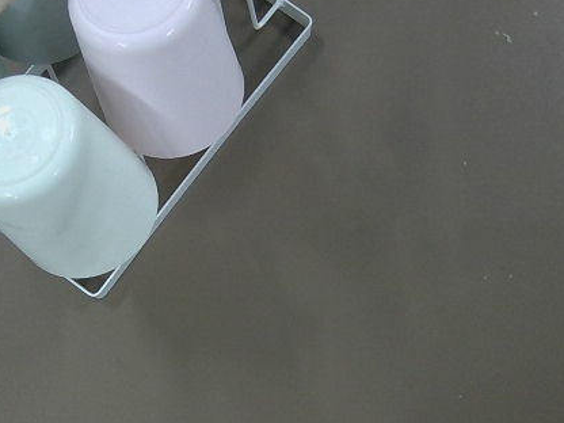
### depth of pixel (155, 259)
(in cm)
39.1

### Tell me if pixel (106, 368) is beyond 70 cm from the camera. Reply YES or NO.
NO

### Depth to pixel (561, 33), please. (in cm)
43.7

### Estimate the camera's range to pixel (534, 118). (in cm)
42.2

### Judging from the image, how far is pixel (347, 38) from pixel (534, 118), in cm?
13.1

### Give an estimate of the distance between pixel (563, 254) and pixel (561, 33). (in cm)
14.8

